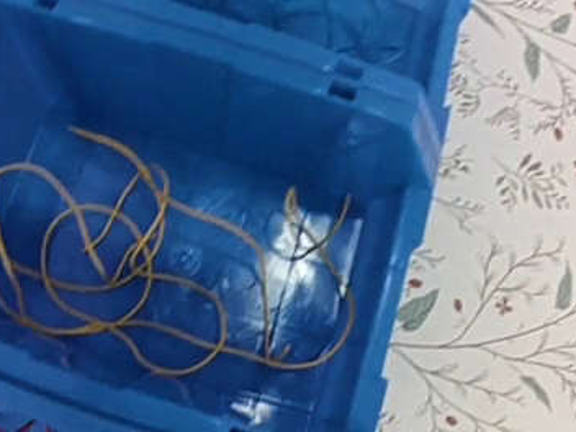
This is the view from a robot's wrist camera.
Work out which of the point at (283, 259) and the point at (405, 139) is closer to the camera. Answer in a sentence. Of the two, the point at (283, 259) and the point at (405, 139), the one nearest the camera is the point at (405, 139).
How much is the distance from the point at (187, 210) to the point at (283, 259)? (Unit: centimetres) Answer in a sentence. The direct distance between the point at (187, 210) and the point at (283, 259) works out to 6.1cm.
Estimate the camera's range to the point at (40, 79). (Unit: centimetres) Answer in a sentence. In this image, the depth of the point at (40, 79) is roughly 27.4cm.
what is distance of the point at (187, 210) to the camera
(Unit: centimetres) Answer in a sentence. In camera coordinates, the point at (187, 210) has a depth of 31.0cm.
